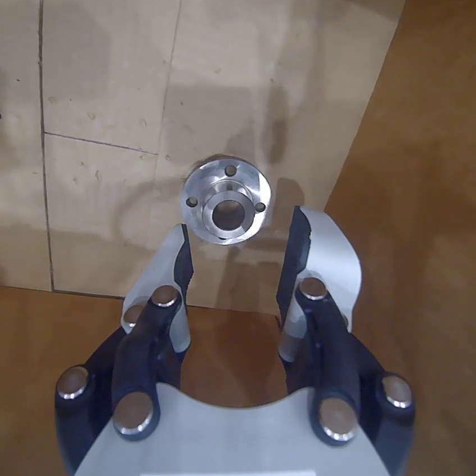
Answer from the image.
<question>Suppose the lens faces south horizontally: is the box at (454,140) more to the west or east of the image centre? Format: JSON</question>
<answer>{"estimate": "west"}</answer>
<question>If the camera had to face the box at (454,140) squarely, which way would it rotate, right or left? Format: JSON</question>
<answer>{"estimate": "right"}</answer>
